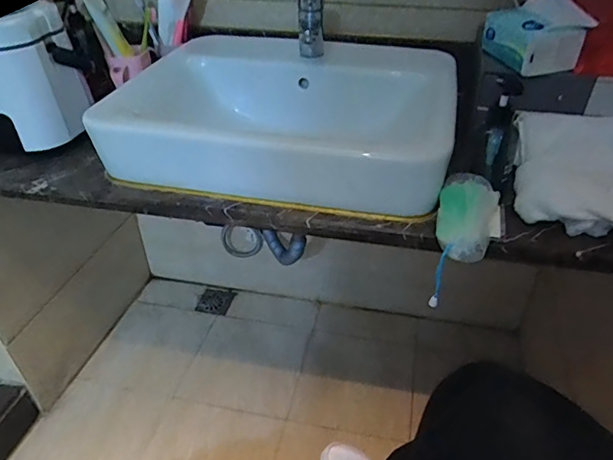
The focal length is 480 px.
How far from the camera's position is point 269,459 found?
1069 mm

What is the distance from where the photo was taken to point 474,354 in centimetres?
131.2

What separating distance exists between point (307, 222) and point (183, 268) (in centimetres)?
92.6

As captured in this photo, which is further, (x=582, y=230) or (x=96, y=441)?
(x=96, y=441)

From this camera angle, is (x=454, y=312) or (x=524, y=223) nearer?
(x=524, y=223)

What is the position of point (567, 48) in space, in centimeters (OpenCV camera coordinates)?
(39.9, -27.7, 72.5)

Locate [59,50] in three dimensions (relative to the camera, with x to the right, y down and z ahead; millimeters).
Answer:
(-396, -286, 787)

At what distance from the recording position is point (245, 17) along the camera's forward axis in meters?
1.074

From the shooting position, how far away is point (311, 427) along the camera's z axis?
44.61 inches

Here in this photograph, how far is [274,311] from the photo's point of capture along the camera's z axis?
138.1 cm

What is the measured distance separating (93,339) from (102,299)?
116 mm

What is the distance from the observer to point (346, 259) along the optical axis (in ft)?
4.257

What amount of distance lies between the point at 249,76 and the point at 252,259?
2.058 ft

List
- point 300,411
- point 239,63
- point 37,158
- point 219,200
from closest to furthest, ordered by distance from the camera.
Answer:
point 219,200
point 37,158
point 239,63
point 300,411

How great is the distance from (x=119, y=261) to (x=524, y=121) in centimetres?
117.8

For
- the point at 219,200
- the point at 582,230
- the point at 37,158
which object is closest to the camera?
the point at 582,230

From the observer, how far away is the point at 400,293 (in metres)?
1.320

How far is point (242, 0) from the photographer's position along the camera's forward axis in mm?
1051

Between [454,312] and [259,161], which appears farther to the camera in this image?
[454,312]

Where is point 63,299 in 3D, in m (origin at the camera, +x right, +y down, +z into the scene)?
(-0.616, 0.178, 1.229)

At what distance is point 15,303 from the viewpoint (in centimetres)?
105.7

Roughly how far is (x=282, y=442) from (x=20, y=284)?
2.262 feet

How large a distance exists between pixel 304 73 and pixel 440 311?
775 millimetres
